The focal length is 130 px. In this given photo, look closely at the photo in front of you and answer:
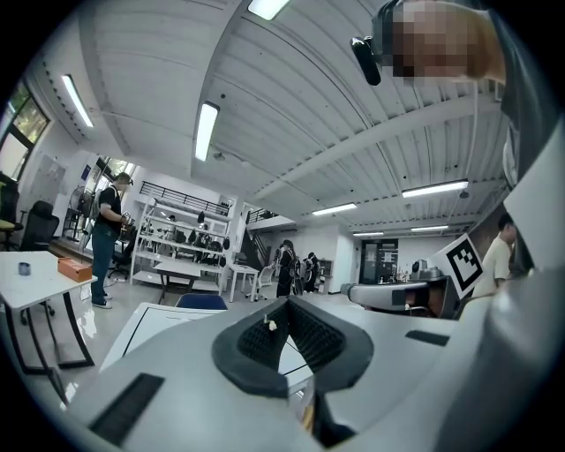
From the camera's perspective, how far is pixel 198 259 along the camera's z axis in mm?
3098

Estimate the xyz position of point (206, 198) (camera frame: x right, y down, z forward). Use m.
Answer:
(-4.256, -1.690, 6.556)

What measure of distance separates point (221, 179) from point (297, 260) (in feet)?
9.318

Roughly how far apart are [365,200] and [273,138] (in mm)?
2647

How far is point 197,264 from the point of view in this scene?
2.693 m

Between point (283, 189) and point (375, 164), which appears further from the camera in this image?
point (283, 189)

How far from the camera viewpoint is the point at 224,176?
120.49 inches

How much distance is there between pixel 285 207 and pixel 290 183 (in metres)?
1.587

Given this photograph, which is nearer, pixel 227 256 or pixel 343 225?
pixel 227 256

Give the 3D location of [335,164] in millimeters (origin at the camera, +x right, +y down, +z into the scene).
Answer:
(906, -1137, 2125)

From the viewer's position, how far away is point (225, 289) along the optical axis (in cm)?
302.1

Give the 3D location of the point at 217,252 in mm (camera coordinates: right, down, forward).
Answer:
(-1464, 503, 2725)

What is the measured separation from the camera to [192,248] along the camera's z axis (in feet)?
8.030

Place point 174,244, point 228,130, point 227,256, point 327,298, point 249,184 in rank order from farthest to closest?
point 327,298
point 249,184
point 227,256
point 174,244
point 228,130

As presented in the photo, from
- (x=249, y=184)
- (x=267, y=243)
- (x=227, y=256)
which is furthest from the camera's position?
(x=267, y=243)

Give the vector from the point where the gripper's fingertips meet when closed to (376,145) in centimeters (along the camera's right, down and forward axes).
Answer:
(131.7, -126.4, 139.5)

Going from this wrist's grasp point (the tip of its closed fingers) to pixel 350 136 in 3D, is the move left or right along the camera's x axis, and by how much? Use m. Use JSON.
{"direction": "right", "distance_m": 0.909}

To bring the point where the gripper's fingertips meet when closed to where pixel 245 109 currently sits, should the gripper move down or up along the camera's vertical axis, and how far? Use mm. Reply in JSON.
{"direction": "up", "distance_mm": 1602}

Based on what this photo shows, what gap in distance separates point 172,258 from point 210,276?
4.605ft

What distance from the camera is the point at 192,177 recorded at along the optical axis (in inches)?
114.51

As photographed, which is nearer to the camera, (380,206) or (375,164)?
(375,164)

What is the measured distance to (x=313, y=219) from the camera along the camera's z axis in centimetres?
457.3

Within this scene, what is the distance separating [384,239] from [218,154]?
595.0cm

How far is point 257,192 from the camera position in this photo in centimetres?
369.7

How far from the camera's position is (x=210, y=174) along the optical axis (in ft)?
9.871

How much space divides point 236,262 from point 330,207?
12.518 feet

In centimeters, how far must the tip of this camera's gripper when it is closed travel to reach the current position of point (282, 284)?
252.8
